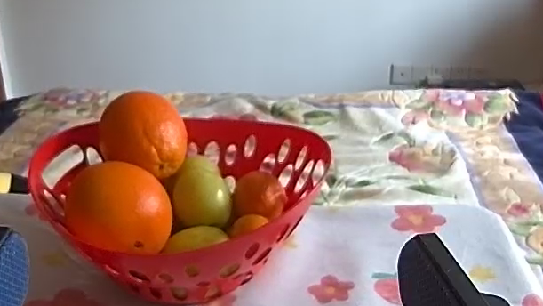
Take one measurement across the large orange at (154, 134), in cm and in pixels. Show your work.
Actual span ≈ 7.8 cm
Opposite edges: (102, 116), (186, 146)
Span in the image = √((186 - 102)² + (146 - 116)²) = 89 px
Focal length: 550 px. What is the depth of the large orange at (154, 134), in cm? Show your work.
Distance from the camera = focal length · actual span / span in the image = 550 · 7.8 / 89 = 48.2 cm
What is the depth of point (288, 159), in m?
0.488
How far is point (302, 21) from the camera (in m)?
2.213
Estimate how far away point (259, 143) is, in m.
0.519
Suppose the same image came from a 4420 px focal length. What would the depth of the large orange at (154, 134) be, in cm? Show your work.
Distance from the camera = focal length · actual span / span in the image = 4420 · 7.8 / 89 = 387.4 cm
